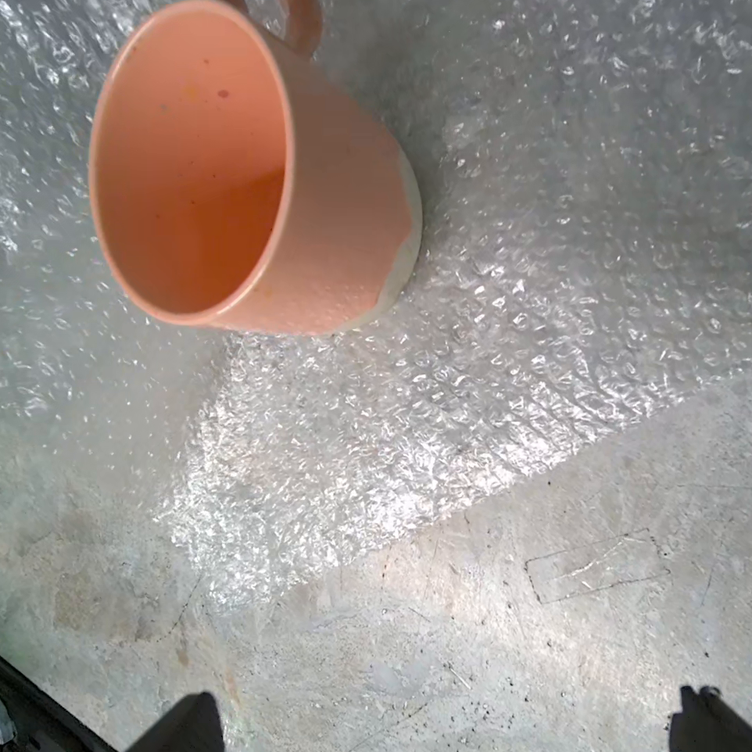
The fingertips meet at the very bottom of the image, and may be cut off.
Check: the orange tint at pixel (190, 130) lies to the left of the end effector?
yes
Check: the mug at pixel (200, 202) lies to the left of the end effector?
yes
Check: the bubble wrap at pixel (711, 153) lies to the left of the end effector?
no
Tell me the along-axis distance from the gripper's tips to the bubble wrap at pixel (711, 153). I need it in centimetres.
About 15 centimetres, forward only.
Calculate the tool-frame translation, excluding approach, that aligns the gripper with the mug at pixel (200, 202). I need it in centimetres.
To center the mug at pixel (200, 202) on the tool axis, the gripper moves 9 centimetres to the left and 7 centimetres up.
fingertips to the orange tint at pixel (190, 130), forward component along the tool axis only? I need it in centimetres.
Roughly 15 centimetres.
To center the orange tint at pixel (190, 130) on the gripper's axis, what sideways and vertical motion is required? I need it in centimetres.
It's 9 centimetres to the left and 9 centimetres up.
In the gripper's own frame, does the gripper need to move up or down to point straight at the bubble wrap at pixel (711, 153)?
It's up.
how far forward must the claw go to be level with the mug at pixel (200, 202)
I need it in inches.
The mug at pixel (200, 202): 6 inches.
